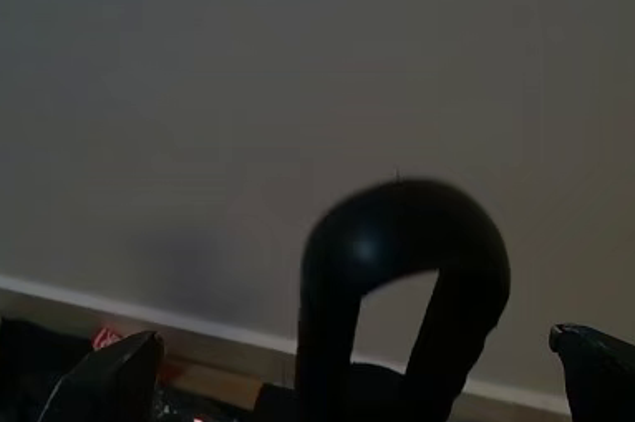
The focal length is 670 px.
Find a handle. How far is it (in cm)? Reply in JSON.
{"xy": [402, 229], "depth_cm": 7.1}
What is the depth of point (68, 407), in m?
0.081
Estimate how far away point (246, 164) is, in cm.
54.8
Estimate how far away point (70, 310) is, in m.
0.814
